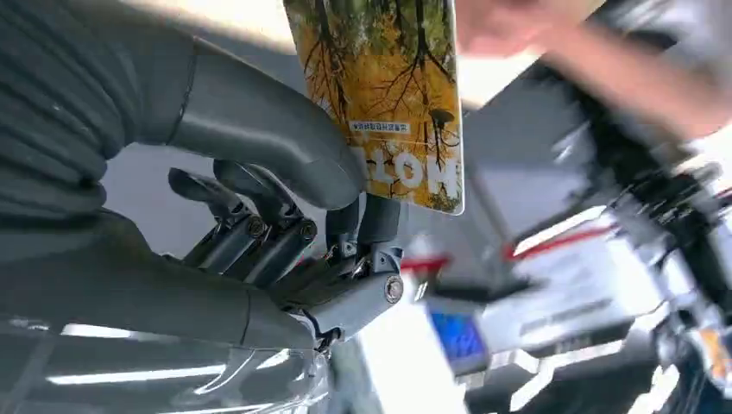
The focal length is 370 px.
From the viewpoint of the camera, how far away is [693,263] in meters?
1.449

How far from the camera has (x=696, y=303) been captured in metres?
1.405

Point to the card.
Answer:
(384, 96)

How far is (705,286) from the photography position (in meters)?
1.414

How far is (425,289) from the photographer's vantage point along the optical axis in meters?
1.291

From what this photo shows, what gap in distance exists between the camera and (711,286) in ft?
4.626

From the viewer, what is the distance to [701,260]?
1.450 metres
